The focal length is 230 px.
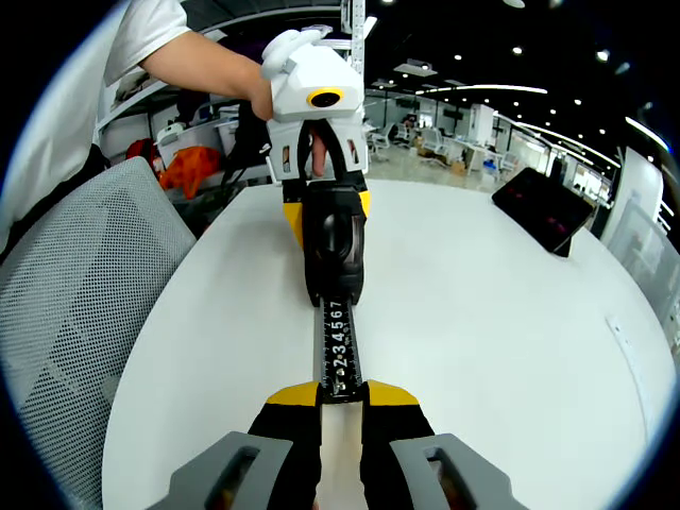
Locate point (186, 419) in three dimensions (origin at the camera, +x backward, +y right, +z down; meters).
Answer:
(-0.096, -0.103, 0.097)

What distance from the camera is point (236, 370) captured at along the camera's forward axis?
5.22 inches

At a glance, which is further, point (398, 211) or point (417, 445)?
point (398, 211)

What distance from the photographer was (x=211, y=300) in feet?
0.601

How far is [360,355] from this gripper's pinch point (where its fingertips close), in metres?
0.024

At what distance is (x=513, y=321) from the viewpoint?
16.7 cm

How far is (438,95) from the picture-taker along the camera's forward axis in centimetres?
383.5

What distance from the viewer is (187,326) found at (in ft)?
0.514

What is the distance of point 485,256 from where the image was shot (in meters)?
0.249

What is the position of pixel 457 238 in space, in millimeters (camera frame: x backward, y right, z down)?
(-281, 158, -45)

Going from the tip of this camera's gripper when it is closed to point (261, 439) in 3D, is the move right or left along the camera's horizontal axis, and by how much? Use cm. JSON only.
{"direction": "left", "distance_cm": 3.0}

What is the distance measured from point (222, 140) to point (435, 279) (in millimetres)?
1273

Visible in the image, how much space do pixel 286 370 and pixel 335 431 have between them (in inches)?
2.08

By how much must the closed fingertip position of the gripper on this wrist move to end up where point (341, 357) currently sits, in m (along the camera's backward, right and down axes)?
(-0.001, -0.005, -0.010)

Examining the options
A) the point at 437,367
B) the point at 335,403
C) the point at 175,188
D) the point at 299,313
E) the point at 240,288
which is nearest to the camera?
the point at 335,403

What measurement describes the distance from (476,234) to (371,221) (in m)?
0.163

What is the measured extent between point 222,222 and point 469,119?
6.074 metres

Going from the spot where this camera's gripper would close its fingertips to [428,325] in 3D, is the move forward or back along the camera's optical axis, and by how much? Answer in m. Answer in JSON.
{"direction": "forward", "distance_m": 0.043}

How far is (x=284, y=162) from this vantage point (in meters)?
0.188

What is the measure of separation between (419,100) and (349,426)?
6.039 meters

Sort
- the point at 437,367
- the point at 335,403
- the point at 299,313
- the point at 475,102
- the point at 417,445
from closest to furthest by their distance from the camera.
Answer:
the point at 417,445, the point at 335,403, the point at 437,367, the point at 299,313, the point at 475,102

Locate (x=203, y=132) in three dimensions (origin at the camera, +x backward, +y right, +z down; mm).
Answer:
(-829, -717, -712)

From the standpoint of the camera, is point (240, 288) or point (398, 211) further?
point (398, 211)

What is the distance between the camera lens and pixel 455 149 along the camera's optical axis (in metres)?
3.704

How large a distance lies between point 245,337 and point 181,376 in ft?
0.206

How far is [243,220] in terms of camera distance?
31.3cm

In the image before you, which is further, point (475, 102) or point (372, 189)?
point (475, 102)
